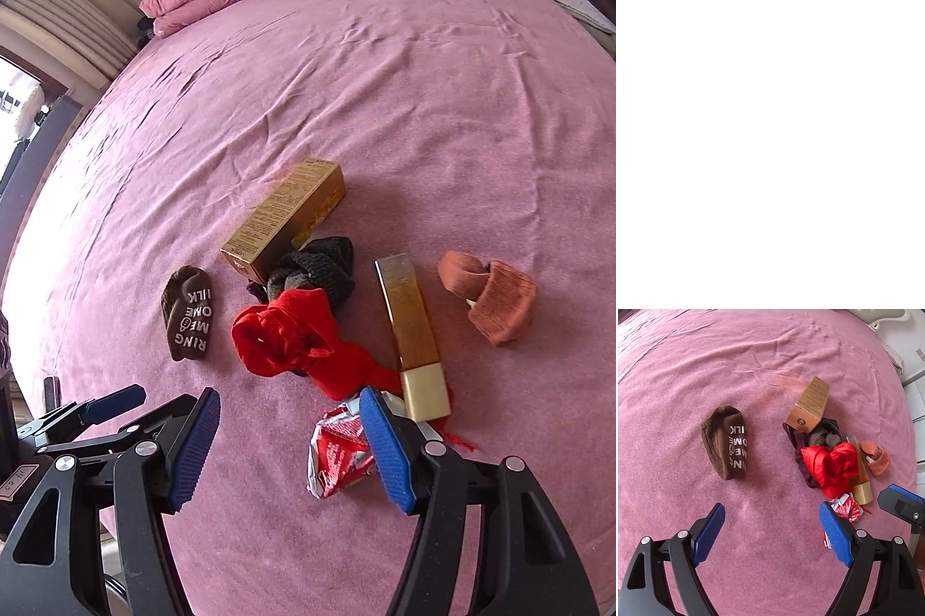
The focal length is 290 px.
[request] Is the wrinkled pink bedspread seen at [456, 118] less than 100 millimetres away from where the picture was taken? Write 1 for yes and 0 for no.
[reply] 0
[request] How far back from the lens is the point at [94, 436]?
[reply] ~308 millimetres
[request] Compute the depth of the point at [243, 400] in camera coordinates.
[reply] ~243 millimetres
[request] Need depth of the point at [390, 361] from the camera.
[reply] ~209 millimetres
